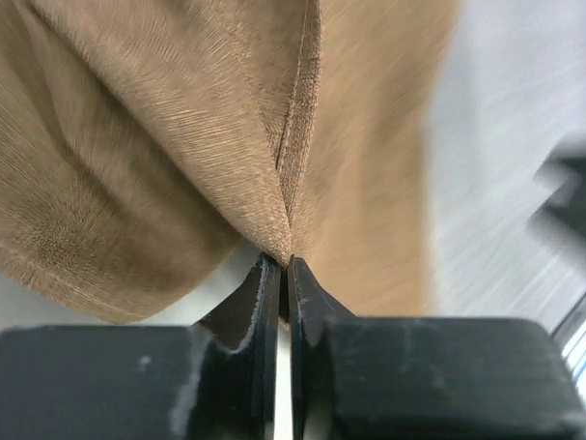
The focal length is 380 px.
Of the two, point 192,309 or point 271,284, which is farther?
point 192,309

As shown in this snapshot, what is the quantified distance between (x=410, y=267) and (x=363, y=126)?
95mm

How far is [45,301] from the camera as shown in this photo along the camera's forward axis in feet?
0.450

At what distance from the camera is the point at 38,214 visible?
11.6 cm

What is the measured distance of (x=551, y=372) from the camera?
3.2cm

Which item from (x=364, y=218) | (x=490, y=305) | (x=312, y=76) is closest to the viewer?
(x=312, y=76)

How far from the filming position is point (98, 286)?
0.129 metres

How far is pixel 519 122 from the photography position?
0.359m

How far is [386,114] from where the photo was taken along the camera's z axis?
0.690 ft

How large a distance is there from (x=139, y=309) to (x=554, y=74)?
457 mm

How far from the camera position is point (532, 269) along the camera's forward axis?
1.309ft

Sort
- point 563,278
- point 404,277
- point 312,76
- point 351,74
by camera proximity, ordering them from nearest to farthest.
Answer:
point 312,76 < point 351,74 < point 404,277 < point 563,278

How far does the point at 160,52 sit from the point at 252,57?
41 mm

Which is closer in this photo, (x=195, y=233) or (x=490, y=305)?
(x=195, y=233)

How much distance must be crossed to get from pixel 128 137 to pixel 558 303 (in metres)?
0.506

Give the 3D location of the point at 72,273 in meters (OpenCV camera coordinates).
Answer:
(-0.072, 0.017, 0.123)

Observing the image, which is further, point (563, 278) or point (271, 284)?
point (563, 278)

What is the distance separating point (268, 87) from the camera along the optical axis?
0.529ft

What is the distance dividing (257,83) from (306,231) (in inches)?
2.81

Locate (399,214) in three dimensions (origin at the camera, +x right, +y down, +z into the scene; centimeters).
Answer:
(6.4, -0.3, 22.8)

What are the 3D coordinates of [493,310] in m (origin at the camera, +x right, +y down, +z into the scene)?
(0.190, 0.086, 0.357)

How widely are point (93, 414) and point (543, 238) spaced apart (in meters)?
0.476

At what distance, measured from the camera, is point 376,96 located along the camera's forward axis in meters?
0.203
